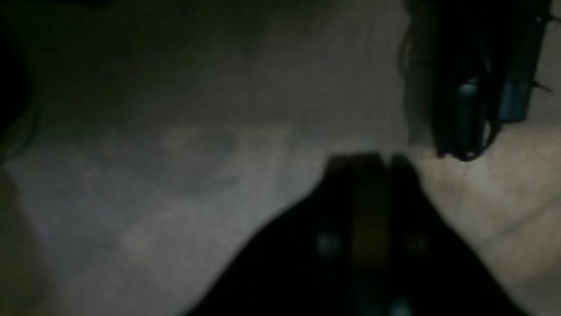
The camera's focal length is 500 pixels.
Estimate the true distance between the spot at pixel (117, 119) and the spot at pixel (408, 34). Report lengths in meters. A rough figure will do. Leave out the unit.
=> 0.38
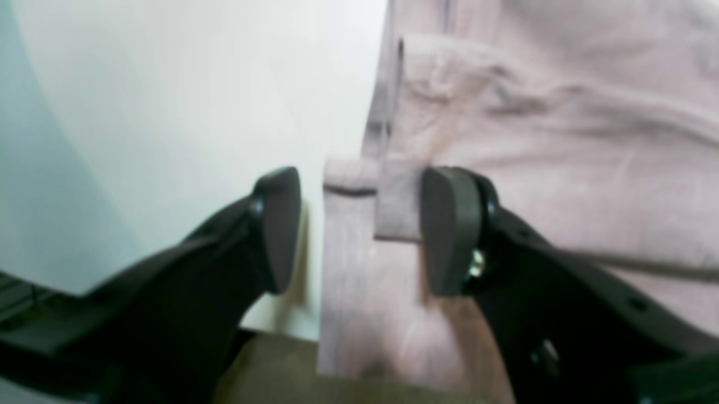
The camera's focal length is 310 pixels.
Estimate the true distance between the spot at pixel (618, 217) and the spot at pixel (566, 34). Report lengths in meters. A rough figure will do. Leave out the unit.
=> 0.08
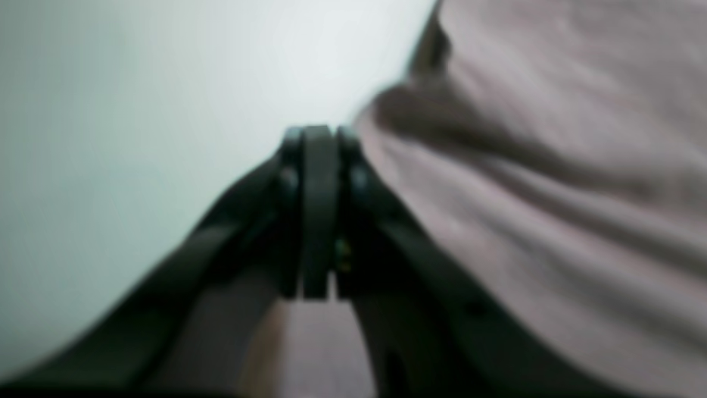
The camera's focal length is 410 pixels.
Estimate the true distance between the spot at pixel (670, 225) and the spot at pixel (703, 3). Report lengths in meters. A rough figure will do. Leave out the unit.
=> 0.10
